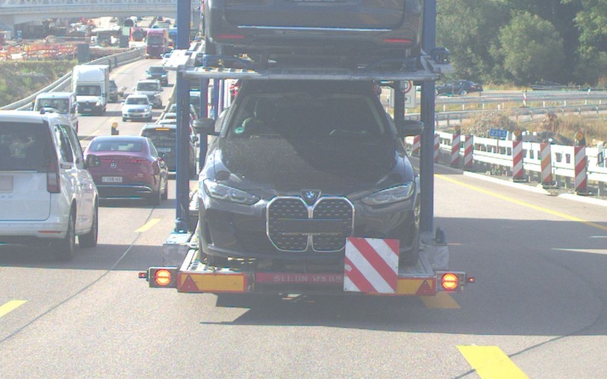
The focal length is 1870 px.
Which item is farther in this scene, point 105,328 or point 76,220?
point 76,220

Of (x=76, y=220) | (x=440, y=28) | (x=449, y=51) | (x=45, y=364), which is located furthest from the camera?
(x=76, y=220)

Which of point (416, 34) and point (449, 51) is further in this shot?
point (449, 51)

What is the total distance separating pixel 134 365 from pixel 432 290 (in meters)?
3.40

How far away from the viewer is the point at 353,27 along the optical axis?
603 inches

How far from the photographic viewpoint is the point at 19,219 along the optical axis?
2159 centimetres

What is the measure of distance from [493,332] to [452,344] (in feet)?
1.12

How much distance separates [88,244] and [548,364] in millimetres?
10832

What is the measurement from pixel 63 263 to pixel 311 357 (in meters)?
9.42

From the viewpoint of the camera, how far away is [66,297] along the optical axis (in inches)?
674

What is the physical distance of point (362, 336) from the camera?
1407cm

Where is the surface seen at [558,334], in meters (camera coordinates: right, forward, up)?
(1.96, 14.41, -1.11)

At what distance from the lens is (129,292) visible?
1780cm

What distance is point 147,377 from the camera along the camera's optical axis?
1159 cm

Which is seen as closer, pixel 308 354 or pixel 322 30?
pixel 308 354

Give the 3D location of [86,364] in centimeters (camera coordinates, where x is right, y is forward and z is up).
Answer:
(-141, 1222, -114)

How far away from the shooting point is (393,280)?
578 inches

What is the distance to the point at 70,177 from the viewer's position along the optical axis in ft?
71.5

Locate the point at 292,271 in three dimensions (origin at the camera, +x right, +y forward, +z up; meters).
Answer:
(-0.10, 16.22, -0.71)

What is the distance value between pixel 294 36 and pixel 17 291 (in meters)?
4.30

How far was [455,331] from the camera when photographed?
47.7ft

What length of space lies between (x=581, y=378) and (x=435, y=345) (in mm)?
1874

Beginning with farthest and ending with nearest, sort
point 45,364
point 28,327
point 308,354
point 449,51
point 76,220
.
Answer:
1. point 76,220
2. point 449,51
3. point 28,327
4. point 308,354
5. point 45,364
